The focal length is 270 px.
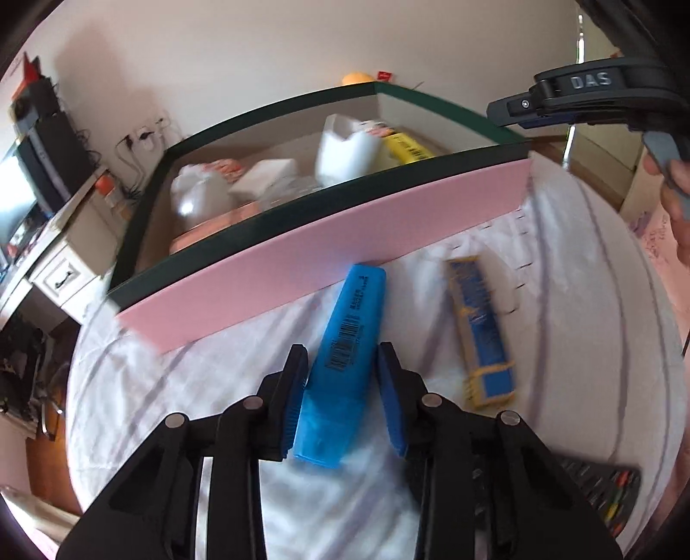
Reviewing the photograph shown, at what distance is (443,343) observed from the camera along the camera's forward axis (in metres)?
0.123

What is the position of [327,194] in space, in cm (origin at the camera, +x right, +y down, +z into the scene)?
(-0.5, -3.9, 11.2)

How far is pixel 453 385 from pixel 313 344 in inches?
2.86

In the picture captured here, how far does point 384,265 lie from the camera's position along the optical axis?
158 millimetres

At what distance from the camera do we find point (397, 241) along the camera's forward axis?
14.5 centimetres

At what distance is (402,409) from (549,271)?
5.58 inches

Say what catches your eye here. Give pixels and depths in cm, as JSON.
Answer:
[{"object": "pink box", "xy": [328, 254], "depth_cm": 13.3}]

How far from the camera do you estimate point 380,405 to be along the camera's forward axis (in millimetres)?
109

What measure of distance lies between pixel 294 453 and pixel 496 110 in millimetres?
237

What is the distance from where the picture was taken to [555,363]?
0.101 m

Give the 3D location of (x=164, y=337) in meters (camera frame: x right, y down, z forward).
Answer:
(-0.102, 0.032, 0.130)

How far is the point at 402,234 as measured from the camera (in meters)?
0.143

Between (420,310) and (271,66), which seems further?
(271,66)

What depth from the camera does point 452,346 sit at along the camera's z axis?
4.75 inches

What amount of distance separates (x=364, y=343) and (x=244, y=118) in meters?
0.286

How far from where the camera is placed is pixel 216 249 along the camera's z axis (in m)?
0.109

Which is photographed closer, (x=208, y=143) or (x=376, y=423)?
(x=376, y=423)

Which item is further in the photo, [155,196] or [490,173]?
[155,196]
